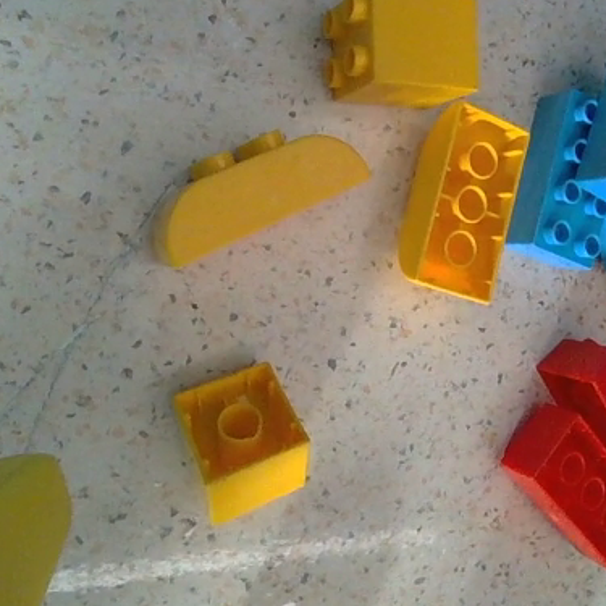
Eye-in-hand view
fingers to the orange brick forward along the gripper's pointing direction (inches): 5
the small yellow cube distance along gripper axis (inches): 3
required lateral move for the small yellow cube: left
